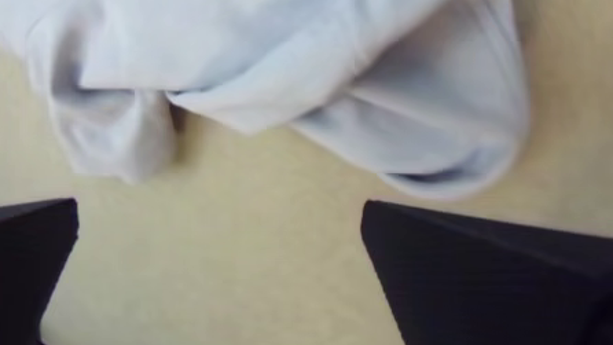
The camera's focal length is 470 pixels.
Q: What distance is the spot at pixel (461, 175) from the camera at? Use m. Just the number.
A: 0.154
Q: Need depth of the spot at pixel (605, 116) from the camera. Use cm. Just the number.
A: 16.7
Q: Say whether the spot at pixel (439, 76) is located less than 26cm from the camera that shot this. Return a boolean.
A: True
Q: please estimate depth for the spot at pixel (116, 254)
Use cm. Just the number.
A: 26.7
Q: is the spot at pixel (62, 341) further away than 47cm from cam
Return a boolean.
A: False
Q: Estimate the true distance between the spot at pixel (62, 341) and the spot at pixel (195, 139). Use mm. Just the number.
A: 234
